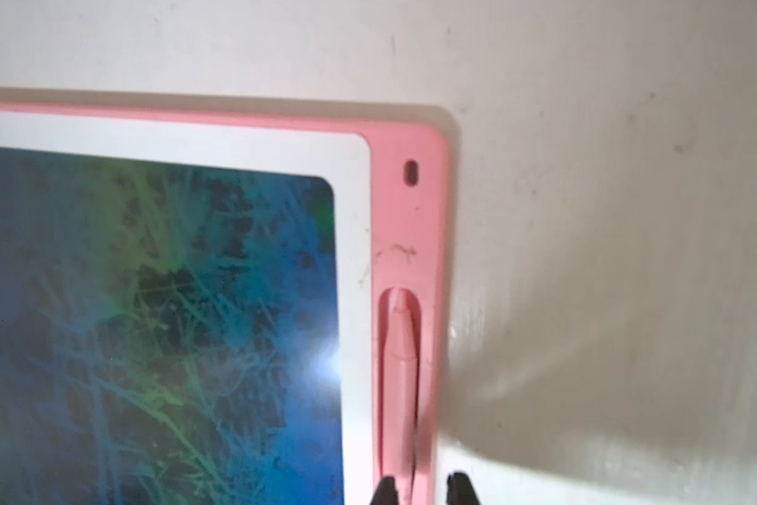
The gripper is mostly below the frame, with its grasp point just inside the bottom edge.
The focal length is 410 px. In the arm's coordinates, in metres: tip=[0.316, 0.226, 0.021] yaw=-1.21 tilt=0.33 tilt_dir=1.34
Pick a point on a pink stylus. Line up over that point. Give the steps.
Pink stylus: pixel (400, 365)
Spot straight below the gripper: (427, 468)
Gap right in the picture ≈ -0.007 m
Gap up in the picture ≈ 0.027 m
Picture right, in the arm's axes = (cos(yaw), sin(yaw)) = (cos(-1.21), sin(-1.21)) = (0.353, -0.936)
Picture up, in the arm's axes = (-sin(yaw), cos(yaw)) = (0.936, 0.353)
Move = gap right * picture right + gap up * picture up = -0.007 * (0.353, -0.936) + 0.027 * (0.936, 0.353) = (0.023, 0.016) m
Target = tip + move = (0.316, 0.226) + (0.023, 0.016) = (0.339, 0.242) m
Distance to move = sqrt(0.023^2 + 0.016^2) = 0.028 m
Already lined up (within 0.02 m)? 0.028 >= 0.02, so no
